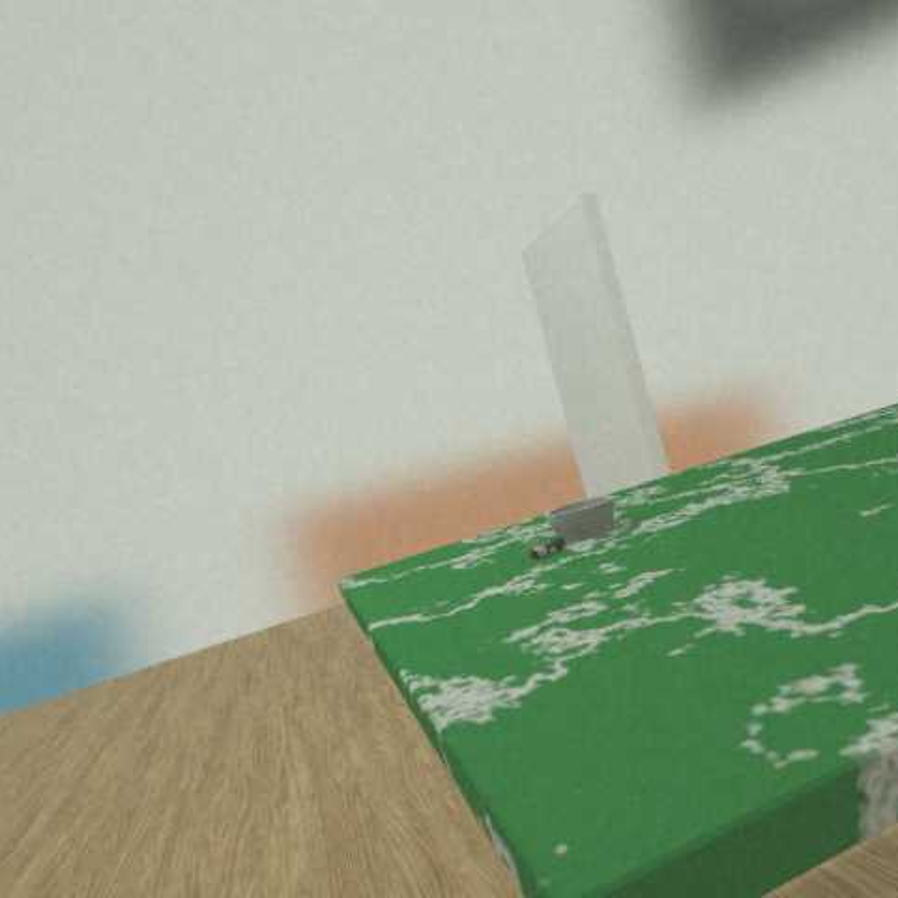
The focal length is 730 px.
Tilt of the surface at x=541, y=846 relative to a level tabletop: 0°
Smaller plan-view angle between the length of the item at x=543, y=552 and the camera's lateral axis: 45°
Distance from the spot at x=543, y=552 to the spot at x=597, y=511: 0.09 metres
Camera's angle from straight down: 90°
